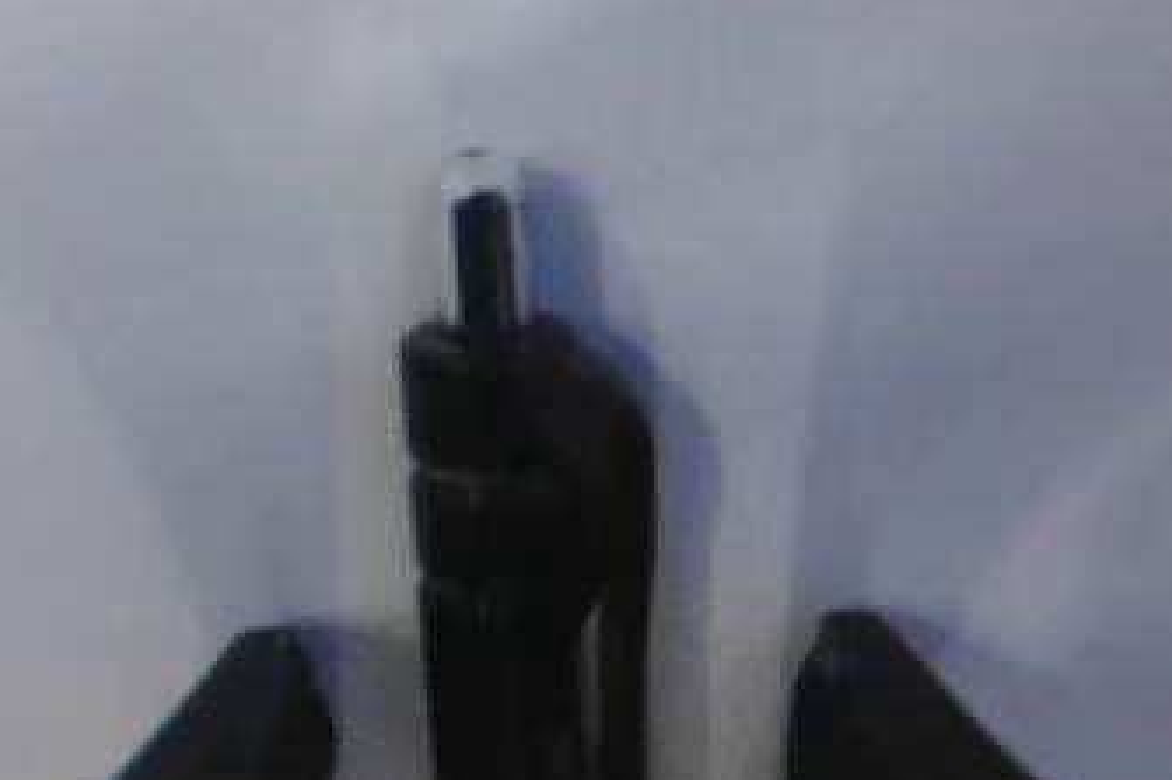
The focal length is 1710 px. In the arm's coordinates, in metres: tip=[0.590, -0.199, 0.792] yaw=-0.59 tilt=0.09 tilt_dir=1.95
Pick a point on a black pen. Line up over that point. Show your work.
Black pen: at (533, 449)
Where the gripper would land: (544, 674)
Gap right in the image ≈ -0.001 m
Gap up in the image ≈ 0.021 m
Image right, in the arm's axes = (cos(yaw), sin(yaw)) = (cos(-0.59), sin(-0.59)) = (0.831, -0.556)
Image up, in the arm's axes = (-sin(yaw), cos(yaw)) = (0.556, 0.831)
Move = gap right * image right + gap up * image up = -0.001 * (0.831, -0.556) + 0.021 * (0.556, 0.831) = (0.011, 0.018) m
Target = tip + move = (0.590, -0.199) + (0.011, 0.018) = (0.601, -0.181) m
Length of the move = sqrt(0.011^2 + 0.018^2) = 0.021 m
Lined up already (within 0.02 m)? 0.021 >= 0.02, so no
